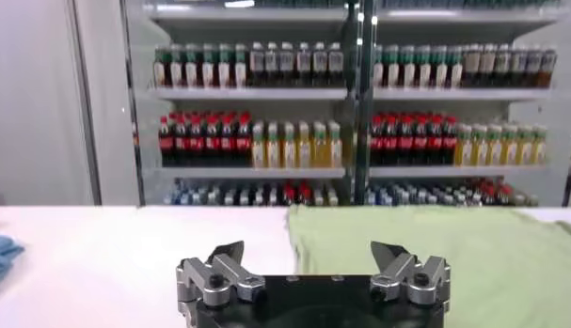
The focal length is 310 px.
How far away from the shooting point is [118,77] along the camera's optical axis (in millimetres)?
1906

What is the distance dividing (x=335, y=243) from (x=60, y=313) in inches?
13.72

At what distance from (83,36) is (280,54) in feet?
4.84

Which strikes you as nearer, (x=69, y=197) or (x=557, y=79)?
(x=557, y=79)

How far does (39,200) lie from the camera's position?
2101 mm

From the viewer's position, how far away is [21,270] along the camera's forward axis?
0.40 metres

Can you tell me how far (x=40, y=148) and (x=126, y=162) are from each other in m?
0.54

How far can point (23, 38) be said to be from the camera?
1817 mm

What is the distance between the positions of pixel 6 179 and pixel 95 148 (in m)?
0.65

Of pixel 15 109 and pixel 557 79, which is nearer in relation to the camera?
pixel 557 79

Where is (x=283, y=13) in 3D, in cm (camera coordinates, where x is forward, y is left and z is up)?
(104.0, 0.6, 50.2)

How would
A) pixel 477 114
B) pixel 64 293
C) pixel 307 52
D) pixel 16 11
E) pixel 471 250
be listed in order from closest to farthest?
pixel 64 293 → pixel 471 250 → pixel 307 52 → pixel 477 114 → pixel 16 11

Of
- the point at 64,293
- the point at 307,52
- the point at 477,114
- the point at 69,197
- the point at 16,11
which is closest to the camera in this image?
the point at 64,293

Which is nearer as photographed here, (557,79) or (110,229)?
(110,229)

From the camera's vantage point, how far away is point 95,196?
6.739ft

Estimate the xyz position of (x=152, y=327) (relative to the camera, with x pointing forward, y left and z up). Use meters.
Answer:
(0.318, 0.138, -0.170)

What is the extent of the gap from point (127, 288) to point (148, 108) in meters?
1.18

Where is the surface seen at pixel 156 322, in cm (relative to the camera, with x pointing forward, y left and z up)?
(32.3, 13.6, -16.8)

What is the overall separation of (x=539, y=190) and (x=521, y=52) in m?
0.79

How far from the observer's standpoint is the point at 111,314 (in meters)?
0.34

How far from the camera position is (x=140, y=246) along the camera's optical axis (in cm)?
45.4

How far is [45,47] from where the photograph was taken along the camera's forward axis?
183.7 centimetres

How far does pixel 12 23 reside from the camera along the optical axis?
1.79 metres
